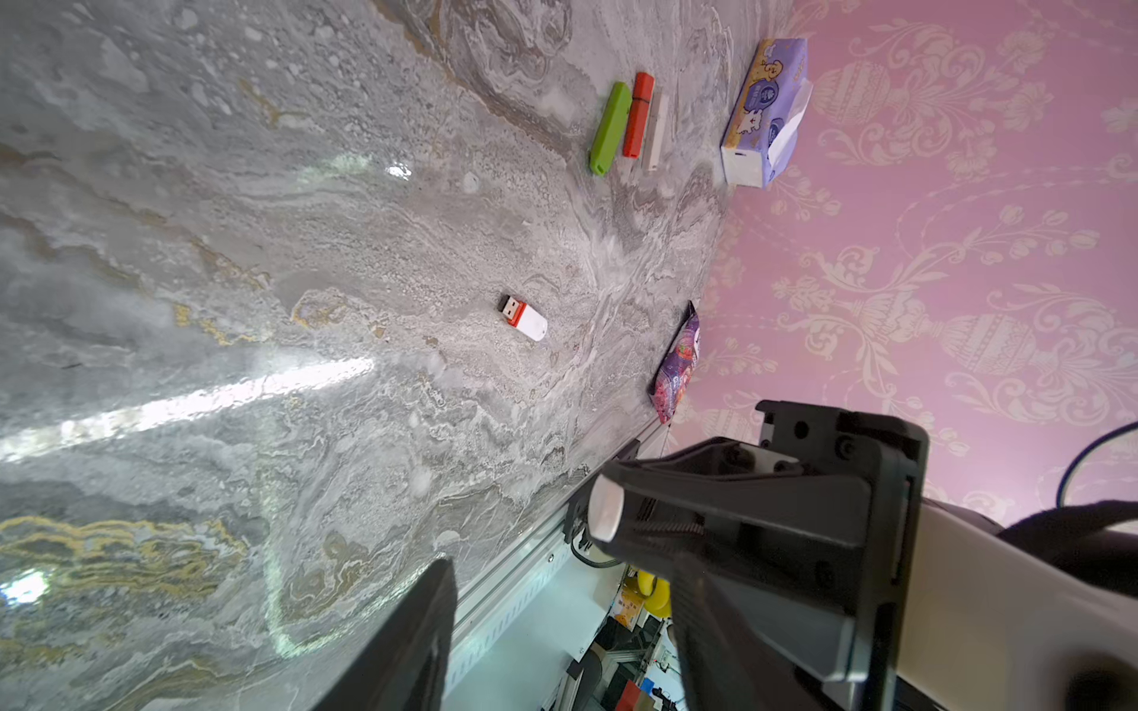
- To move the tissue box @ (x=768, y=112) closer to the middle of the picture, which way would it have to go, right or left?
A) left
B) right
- A)
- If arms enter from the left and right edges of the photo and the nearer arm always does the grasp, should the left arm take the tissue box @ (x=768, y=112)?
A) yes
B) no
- B)
